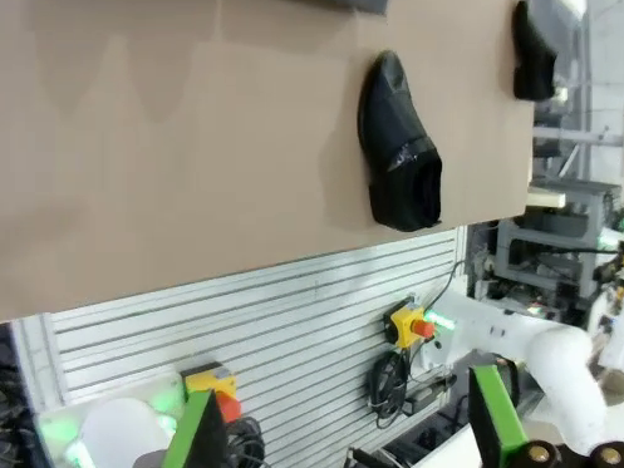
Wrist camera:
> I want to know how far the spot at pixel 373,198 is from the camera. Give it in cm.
69.3 cm
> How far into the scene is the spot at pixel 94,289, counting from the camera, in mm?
449 mm
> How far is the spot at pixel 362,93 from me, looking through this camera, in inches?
25.8 in
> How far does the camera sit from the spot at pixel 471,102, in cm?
85.2 cm
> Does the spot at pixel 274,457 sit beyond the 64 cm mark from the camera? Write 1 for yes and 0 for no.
1
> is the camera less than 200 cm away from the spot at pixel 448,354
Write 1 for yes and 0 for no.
1
